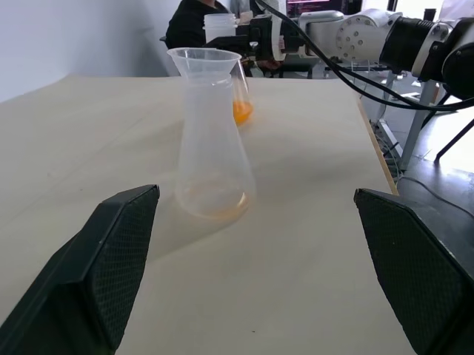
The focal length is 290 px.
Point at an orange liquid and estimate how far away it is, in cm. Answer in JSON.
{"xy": [242, 109], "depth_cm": 45.7}
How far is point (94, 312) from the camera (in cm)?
6.0
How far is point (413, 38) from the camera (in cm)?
30.8
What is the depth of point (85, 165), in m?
0.382
